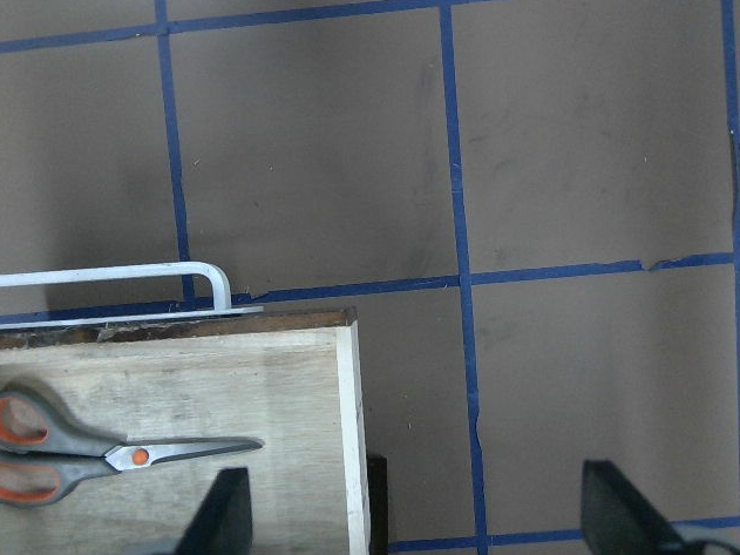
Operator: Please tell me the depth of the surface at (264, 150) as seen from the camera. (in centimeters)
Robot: 47.3 centimeters.
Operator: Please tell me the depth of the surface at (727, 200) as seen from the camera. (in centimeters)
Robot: 46.6 centimeters.
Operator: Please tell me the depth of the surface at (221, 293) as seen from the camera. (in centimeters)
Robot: 33.0 centimeters.
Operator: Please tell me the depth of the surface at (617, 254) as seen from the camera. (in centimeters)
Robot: 47.2 centimeters.
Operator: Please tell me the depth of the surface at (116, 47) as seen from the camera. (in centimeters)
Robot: 46.9 centimeters.
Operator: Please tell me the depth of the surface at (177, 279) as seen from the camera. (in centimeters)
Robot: 48.5 centimeters.
